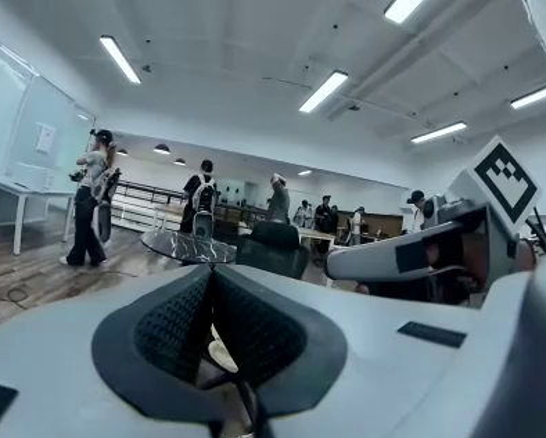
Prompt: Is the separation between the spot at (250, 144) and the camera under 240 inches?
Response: yes

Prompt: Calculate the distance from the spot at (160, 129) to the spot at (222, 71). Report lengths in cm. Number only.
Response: 208.8

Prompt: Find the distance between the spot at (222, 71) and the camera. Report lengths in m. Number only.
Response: 3.790

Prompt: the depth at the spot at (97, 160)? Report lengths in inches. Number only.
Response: 69.9

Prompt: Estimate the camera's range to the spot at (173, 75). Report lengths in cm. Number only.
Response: 392.8

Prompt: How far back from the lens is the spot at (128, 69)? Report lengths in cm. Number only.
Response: 239.2

